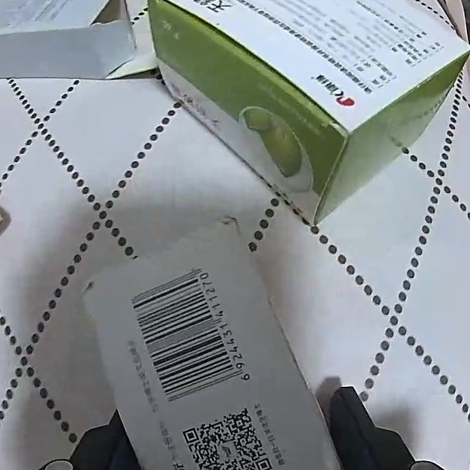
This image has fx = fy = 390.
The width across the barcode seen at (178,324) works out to 1.9 centimeters.
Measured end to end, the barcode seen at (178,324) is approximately 2.8 centimeters.
